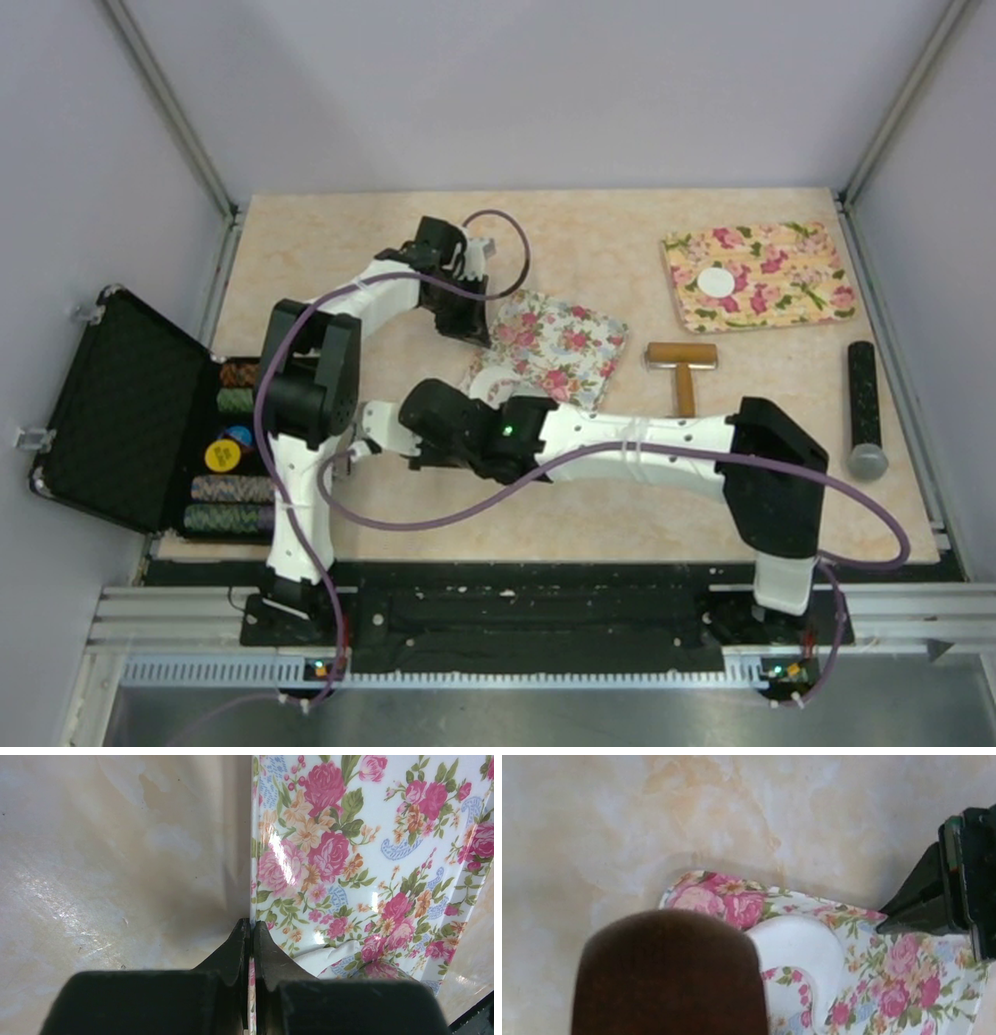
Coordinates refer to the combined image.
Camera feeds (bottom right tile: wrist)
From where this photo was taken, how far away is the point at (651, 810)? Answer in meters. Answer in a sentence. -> From the look of it, the point at (651, 810) is 0.247 metres from the camera.
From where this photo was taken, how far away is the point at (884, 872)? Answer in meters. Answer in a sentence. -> From the look of it, the point at (884, 872) is 0.347 metres from the camera.
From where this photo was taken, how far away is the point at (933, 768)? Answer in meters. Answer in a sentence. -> From the look of it, the point at (933, 768) is 0.359 metres from the camera.
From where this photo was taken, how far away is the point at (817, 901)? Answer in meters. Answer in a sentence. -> From the look of it, the point at (817, 901) is 0.299 metres from the camera.
